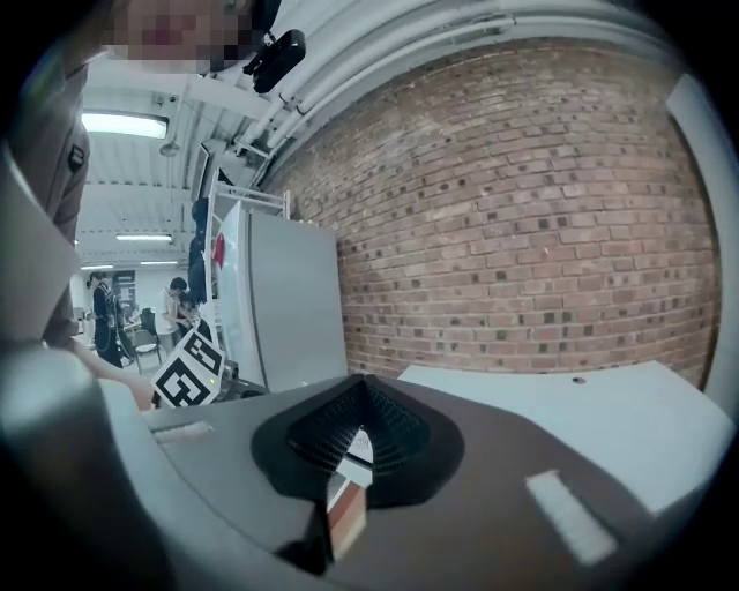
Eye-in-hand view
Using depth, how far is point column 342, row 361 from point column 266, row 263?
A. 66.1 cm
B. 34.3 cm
A

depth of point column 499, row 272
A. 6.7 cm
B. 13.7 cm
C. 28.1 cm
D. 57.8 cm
D

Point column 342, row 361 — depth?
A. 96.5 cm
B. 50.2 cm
A

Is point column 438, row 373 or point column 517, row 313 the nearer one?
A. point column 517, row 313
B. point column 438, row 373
A

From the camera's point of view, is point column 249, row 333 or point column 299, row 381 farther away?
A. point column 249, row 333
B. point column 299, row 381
B

